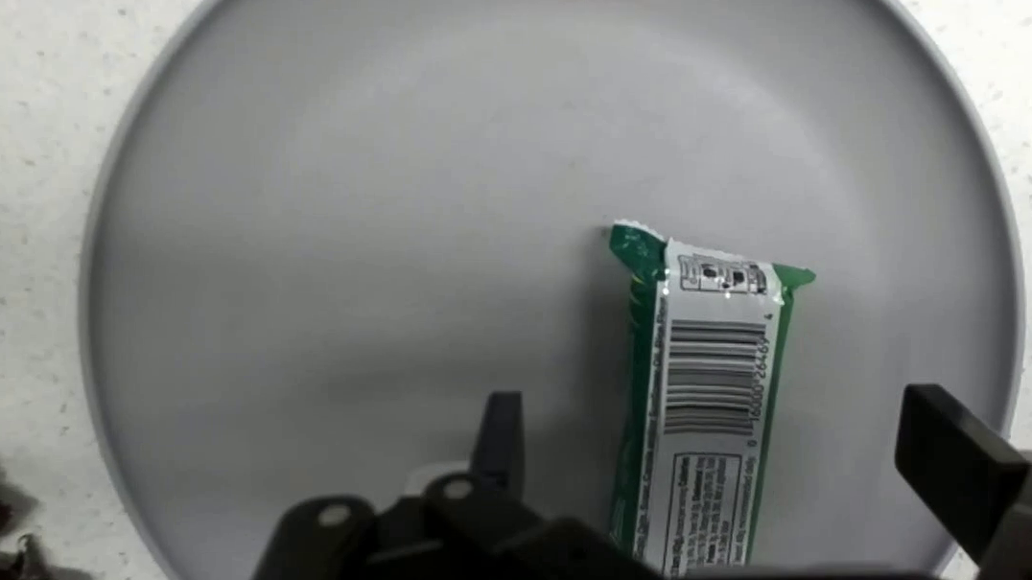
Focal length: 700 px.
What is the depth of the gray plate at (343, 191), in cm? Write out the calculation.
Real span ≈ 26.0 cm
Opposite edges: (81, 324), (1016, 251)
Span in pixels = √((1016 − 81)² + (324 − 251)²) = 938 px
Depth = focal length × real span ÷ span in pixels = 700 × 26.0 ÷ 938 = 19.4 cm
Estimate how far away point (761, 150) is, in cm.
19.8
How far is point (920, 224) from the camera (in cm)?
20.1
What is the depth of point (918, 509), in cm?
21.9
